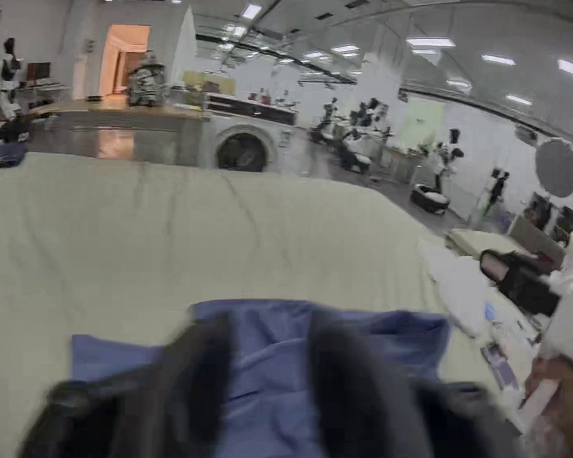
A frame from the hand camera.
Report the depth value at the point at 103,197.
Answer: roughly 47.5 centimeters
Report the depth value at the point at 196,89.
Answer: roughly 543.9 centimeters
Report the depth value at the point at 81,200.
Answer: roughly 43.0 centimeters
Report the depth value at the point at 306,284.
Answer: roughly 45.9 centimeters
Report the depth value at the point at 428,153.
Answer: roughly 346.0 centimeters
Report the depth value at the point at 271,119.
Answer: roughly 133.1 centimeters
